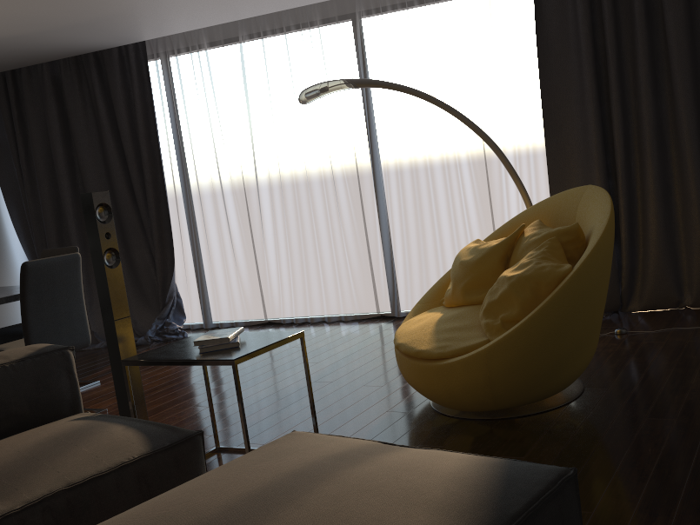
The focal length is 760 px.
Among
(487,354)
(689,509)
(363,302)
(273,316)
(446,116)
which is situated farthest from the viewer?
(273,316)

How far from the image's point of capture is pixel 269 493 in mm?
1944

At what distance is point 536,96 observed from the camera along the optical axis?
18.2ft

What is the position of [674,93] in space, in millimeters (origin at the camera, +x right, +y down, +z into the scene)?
(2120, -1113, 4773)

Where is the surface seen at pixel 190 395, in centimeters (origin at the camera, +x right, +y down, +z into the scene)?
(-96, 81, 488)

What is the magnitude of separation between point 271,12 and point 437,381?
3.61 m

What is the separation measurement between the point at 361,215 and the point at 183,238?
69.9 inches

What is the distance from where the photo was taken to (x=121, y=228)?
287 inches

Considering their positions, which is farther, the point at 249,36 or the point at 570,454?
the point at 249,36

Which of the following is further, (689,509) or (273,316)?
(273,316)

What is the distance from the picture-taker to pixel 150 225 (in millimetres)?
7079

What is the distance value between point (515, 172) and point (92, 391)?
316cm

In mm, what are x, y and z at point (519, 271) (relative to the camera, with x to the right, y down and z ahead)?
(766, 42, 3407)

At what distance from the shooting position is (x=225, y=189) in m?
6.87

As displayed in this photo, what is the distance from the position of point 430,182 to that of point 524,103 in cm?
96

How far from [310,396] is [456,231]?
2.88 m

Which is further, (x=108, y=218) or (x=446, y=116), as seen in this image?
(x=446, y=116)

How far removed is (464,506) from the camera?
69.1 inches

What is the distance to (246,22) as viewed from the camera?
657cm

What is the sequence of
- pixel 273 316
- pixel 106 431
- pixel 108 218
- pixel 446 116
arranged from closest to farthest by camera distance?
pixel 106 431 → pixel 108 218 → pixel 446 116 → pixel 273 316

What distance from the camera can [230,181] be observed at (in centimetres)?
690

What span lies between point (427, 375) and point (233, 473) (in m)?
1.41

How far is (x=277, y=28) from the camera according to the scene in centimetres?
643
